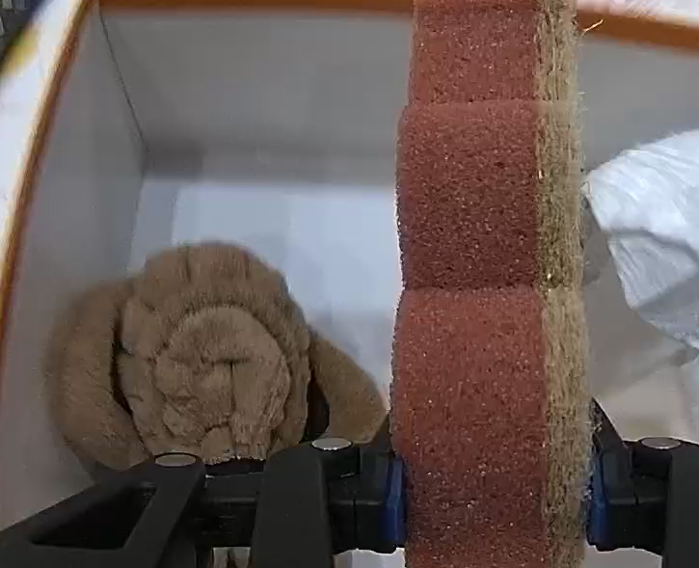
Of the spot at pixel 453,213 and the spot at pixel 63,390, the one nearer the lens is the spot at pixel 453,213.
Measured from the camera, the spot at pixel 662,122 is 27 cm away.
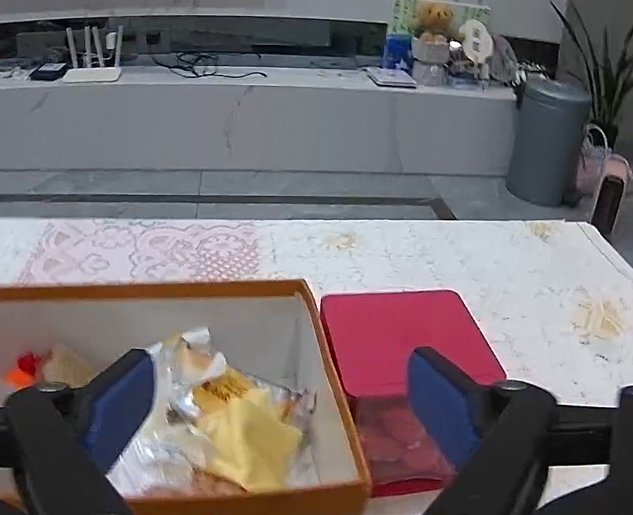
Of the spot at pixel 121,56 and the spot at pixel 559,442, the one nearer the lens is the spot at pixel 559,442.
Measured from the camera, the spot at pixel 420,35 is 192 cm away.
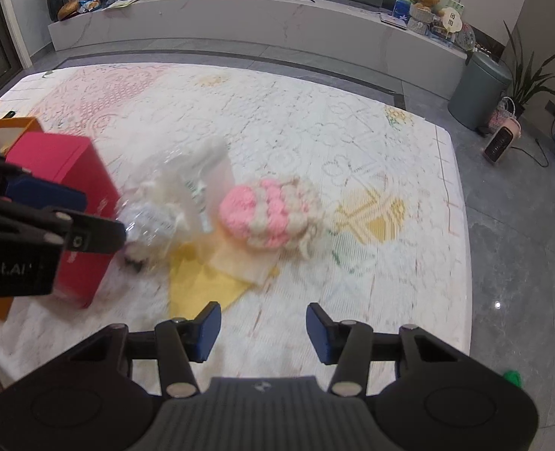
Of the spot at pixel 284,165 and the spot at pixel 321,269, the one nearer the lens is the spot at pixel 321,269.
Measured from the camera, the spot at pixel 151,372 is 20 cm away.
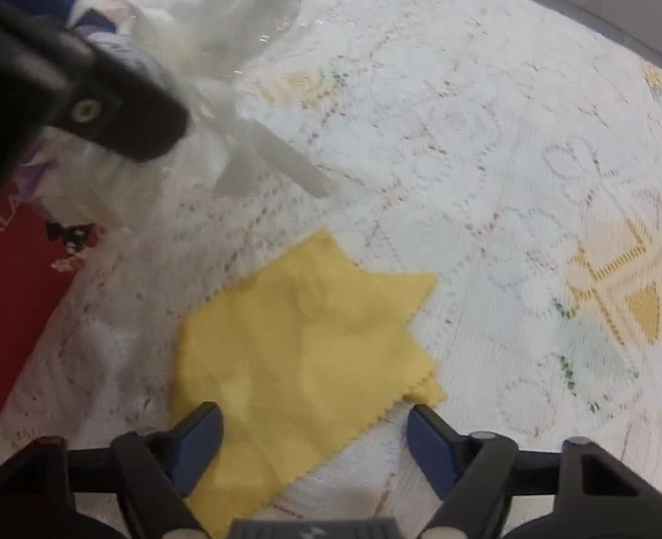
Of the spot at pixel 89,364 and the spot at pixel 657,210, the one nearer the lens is the spot at pixel 89,364.
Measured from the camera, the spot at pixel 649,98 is 26 cm away.
